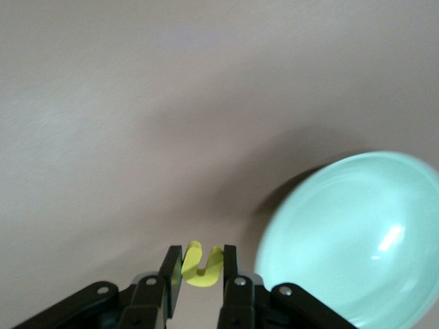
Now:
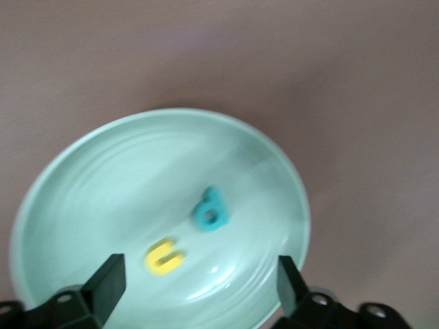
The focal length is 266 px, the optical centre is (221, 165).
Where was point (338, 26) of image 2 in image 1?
out of view
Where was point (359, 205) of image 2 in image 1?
out of view
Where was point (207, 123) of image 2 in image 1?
[396, 166]
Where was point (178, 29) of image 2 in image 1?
[378, 96]
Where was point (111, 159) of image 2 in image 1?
[320, 183]
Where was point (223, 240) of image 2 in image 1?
[374, 256]
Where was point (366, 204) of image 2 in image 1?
out of view
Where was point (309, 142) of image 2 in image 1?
out of view
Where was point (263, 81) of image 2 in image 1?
[424, 138]
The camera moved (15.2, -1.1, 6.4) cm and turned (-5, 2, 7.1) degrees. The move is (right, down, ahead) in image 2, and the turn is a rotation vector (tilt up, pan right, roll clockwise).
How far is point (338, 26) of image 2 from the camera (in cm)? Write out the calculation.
Same point in image 1: out of view, so can't triangulate
Depth ~ 19.8 cm
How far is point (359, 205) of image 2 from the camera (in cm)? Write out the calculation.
Same point in image 1: out of view, so can't triangulate
Depth ~ 24.5 cm
